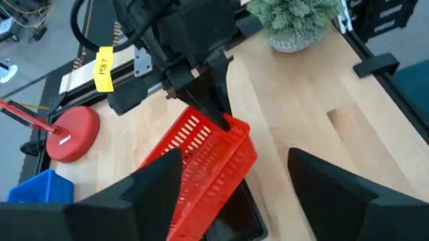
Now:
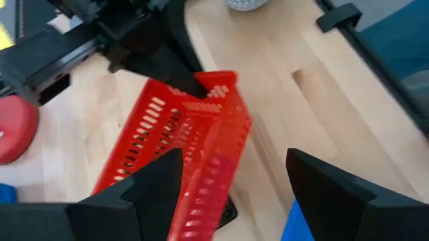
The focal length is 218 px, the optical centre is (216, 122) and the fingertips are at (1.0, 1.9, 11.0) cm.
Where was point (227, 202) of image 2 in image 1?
[256, 224]
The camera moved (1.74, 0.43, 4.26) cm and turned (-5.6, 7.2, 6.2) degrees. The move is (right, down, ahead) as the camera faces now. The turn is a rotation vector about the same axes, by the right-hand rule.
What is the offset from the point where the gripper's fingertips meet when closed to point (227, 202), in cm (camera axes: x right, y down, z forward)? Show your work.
Same point in image 1: (256, 224)
Lens distortion: small
With the camera's turn undone = (256, 224) rotated by (5.6, -7.2, -6.2) degrees = (236, 194)
Disparity in x = 236 - 227 = 9 px, too small to triangulate
Depth by eye ≈ 24.0 cm
Right of the camera = (x - centre x) * depth / focal length = (227 - 216) * 24.0 / 218 = 1.2 cm
Down from the camera = (y - centre y) * depth / focal length = (202 - 122) * 24.0 / 218 = 8.8 cm
From the fingertips = (right, down, depth) - fingertips = (1.2, 8.8, 24.0) - (1.0, 1.9, 11.0) = (0.2, 6.9, 13.0) cm
Between the fingers? no
